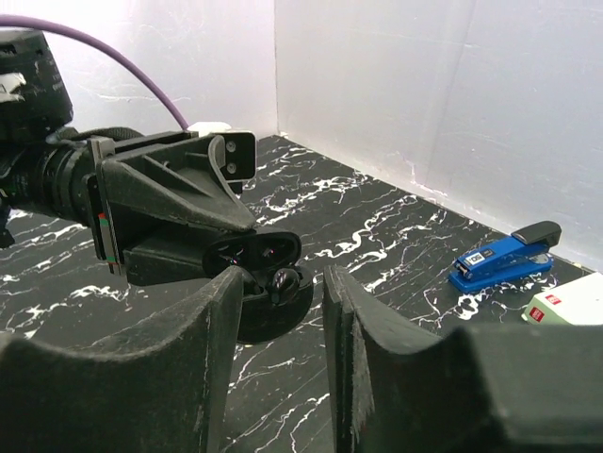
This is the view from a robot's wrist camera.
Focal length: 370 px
- camera frame is x right, y down, z forward. where is the tiny black earbud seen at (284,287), in cm?
= (-0.8, 2.5, 16.2)
- What is the position of the blue stapler relative to the gripper's fingertip point, as x, y, z in cm with camera axes x right, y down, z forward?
= (27.1, 1.7, 30.3)
